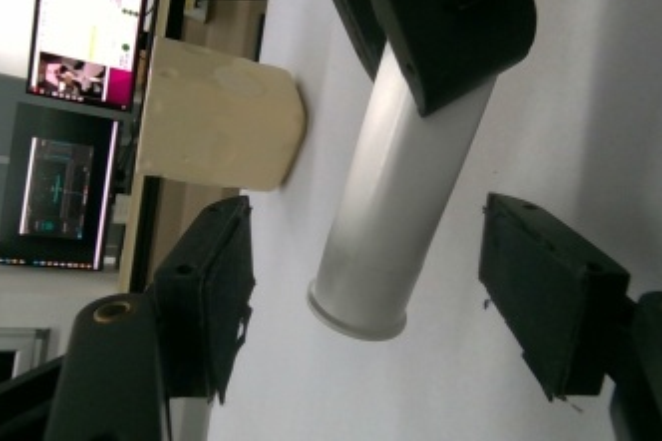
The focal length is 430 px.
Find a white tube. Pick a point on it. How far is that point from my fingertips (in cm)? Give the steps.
Where the fingertips would meet: at (358, 230), depth: about 11.4 cm
White tube: at (409, 156), depth: about 9.1 cm
Forward = object depth - fingertip depth = 9.1 - 11.4 = -2.3 cm
Right of the fingertips: about 0.9 cm
Down from the fingertips: about -1.7 cm
Total distance = sqrt(forward^2 + right^2 + down^2) = sqrt((-2.3)^2 + 0.9^2 + (-1.7)^2) = 3.0 cm
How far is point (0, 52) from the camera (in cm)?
300.7
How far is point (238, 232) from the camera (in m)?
0.09
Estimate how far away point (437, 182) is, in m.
0.09
